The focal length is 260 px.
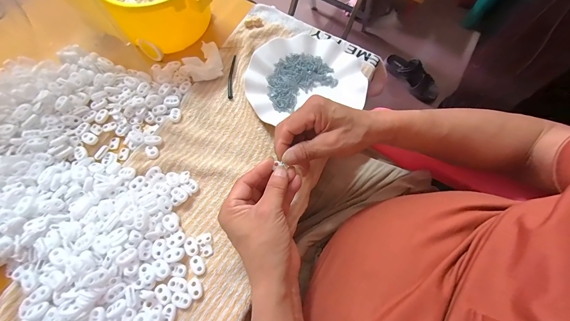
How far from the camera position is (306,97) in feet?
1.37

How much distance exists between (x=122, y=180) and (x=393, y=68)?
1045 mm

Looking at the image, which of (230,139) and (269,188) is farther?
(230,139)

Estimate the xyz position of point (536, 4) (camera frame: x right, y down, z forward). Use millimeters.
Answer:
(1059, -656, 1107)

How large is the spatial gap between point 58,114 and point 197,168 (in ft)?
0.69

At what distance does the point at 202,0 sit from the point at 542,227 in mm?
441

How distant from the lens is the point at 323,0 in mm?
1166

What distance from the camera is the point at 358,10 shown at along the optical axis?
120.0cm

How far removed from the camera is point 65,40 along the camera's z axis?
855 millimetres

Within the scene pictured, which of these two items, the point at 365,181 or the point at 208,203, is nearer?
the point at 208,203

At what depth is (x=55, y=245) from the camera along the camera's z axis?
297 mm

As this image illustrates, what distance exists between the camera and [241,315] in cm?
30.1

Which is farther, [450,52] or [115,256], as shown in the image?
[450,52]

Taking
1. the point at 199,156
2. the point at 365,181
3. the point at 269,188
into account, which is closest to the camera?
the point at 269,188

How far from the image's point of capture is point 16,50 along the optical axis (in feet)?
2.53

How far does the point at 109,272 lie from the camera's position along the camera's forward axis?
0.29 metres

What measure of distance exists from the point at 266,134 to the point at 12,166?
31.7 cm

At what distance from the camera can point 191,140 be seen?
0.38 metres

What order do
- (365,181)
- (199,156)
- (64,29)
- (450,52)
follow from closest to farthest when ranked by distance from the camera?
(199,156) < (365,181) < (64,29) < (450,52)

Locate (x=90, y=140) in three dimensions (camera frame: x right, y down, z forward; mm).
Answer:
(-267, -27, 360)

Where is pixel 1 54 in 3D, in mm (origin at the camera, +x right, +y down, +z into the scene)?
(-816, -303, 755)

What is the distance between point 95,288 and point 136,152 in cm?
16.8

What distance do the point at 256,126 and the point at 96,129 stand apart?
22.3 centimetres
